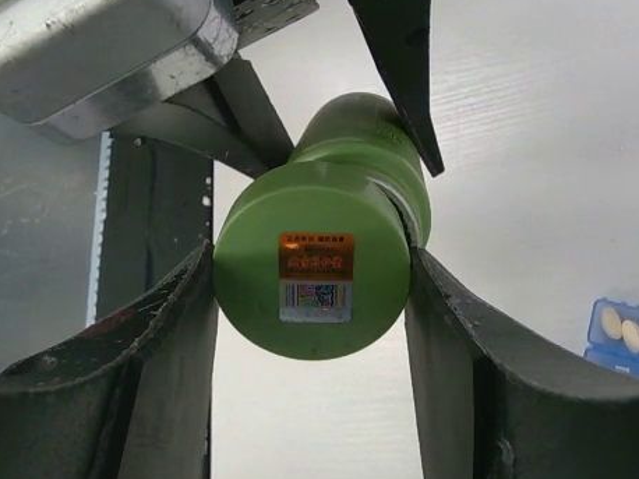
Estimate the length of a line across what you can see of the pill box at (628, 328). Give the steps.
Physical span ≈ 3.1 cm
Opposite edges: (622, 356), (635, 304)
Span in the image = √((635 − 622)² + (356 − 304)²) = 54 px
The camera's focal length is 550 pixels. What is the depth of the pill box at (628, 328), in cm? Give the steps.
Depth = focal length × physical span ÷ span in the image = 550 × 3.1 ÷ 54 = 31.6 cm
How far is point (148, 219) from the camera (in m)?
0.486
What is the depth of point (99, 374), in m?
0.068
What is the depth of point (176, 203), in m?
0.481
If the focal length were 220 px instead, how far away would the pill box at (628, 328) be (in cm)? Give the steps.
Depth = focal length × physical span ÷ span in the image = 220 × 3.1 ÷ 54 = 12.6 cm
